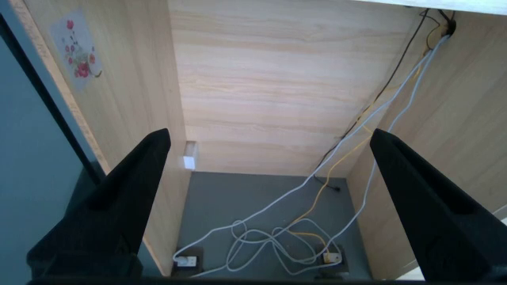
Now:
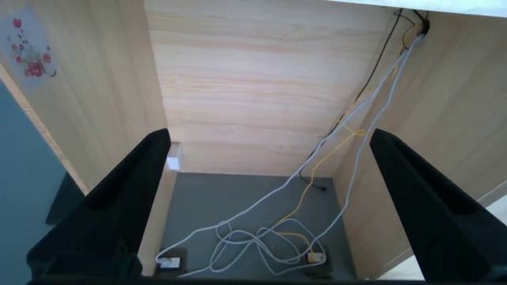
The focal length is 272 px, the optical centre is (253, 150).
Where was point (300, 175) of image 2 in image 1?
[314, 175]
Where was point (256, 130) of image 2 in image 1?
[272, 130]
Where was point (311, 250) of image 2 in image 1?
[327, 250]
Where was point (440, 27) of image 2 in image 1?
[468, 28]
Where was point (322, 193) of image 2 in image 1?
[336, 193]
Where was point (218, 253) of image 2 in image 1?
[234, 253]
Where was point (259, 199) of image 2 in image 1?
[273, 198]
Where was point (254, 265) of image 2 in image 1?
[270, 265]
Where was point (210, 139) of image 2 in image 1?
[226, 139]
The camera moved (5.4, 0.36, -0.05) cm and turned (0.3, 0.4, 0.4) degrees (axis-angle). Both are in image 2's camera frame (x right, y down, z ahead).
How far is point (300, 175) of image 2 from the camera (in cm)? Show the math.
Match in image 1: (314, 175)
Lens distortion: small
With the camera's turn undone = (314, 175) rotated by (-0.3, -0.4, -0.4) degrees = (312, 176)
Shift in x = 312 − 300 = 12 px
Pixels from centre = 312 − 253 = 59 px
Depth = (focal length × move right − pixels from centre × move ahead) / shift = (272 × 5.4 − 59 × (-0.05)) / 12 = (1468.8 − (-2.95)) / 12 = 1471.75 / 12 = 122.6 cm
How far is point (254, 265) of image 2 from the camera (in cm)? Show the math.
Match in image 1: (270, 265)
Lens distortion: small
With the camera's turn undone = (270, 265) rotated by (-0.3, -0.4, -0.4) degrees = (269, 267)
Shift in x = 269 − 254 = 15 px
Pixels from centre = 269 − 253 = 16 px
Depth = (focal length × move right − pixels from centre × move ahead) / shift = (272 × 5.4 − 16 × (-0.05)) / 15 = (1468.8 − (-0.8)) / 15 = 1469.6 / 15 = 98.0 cm
